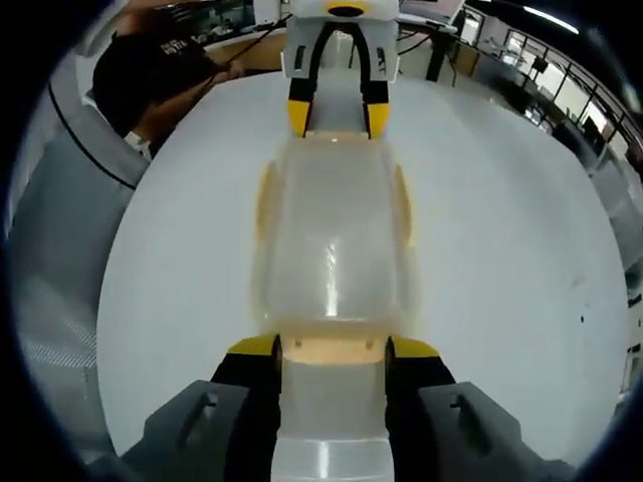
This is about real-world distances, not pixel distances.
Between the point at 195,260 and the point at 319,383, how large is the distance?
0.427ft

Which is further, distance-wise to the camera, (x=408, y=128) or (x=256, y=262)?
(x=408, y=128)

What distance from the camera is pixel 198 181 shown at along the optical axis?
0.606 feet

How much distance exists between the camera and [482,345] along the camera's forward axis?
0.382 ft

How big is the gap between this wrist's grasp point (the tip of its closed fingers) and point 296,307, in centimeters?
3.6

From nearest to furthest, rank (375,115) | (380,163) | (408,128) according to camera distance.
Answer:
(375,115), (380,163), (408,128)

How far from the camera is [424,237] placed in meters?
0.155

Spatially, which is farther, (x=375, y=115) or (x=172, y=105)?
(x=172, y=105)

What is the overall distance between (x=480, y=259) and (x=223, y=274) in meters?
0.206

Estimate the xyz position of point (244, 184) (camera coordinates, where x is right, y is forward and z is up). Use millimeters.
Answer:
(-78, 179, 55)

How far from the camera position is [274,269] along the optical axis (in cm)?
14.3

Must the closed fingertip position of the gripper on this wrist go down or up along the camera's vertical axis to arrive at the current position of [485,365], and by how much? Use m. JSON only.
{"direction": "down", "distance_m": 0.036}

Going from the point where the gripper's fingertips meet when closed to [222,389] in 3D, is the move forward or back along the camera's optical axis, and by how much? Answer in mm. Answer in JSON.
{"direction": "back", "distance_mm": 72}

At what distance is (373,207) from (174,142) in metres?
0.299

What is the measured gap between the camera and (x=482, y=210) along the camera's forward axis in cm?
16.9

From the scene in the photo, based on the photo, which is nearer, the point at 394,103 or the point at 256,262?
the point at 256,262

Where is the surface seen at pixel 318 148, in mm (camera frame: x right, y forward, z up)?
(-10, 196, 96)

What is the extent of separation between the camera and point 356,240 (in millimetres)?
153

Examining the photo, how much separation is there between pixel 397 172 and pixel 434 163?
2.03 inches

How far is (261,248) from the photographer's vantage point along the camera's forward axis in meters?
0.150

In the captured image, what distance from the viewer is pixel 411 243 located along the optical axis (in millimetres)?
153

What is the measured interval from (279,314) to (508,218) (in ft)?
0.780

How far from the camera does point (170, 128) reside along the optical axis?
0.420 meters

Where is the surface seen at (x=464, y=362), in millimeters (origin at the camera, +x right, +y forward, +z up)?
(97, 113, -84)

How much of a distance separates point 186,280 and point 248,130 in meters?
0.187

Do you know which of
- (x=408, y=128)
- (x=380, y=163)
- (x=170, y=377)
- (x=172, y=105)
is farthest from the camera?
(x=172, y=105)

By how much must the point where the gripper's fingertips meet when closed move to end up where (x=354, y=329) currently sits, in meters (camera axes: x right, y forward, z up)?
(0.004, -0.004, 0.003)
